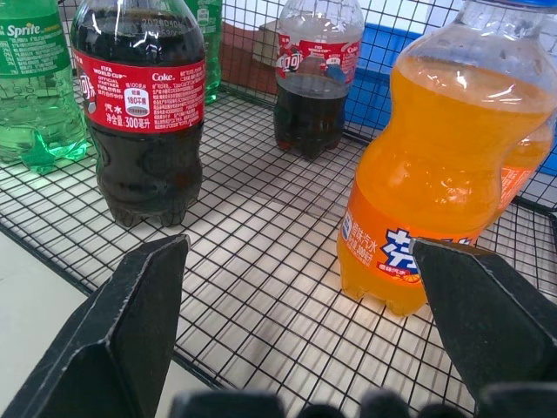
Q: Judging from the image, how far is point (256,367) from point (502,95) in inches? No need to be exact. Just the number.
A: 6
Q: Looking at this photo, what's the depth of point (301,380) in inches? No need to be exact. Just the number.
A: 6
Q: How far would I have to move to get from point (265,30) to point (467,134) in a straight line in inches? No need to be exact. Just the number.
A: 13
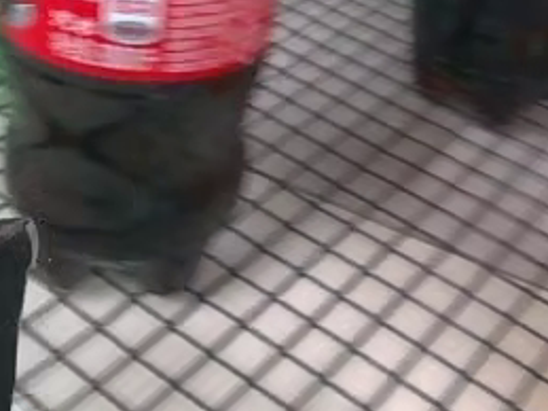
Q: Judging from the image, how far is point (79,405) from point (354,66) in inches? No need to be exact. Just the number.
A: 7
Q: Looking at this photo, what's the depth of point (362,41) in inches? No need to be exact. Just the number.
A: 13
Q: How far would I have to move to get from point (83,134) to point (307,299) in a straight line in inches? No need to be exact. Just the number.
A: 3
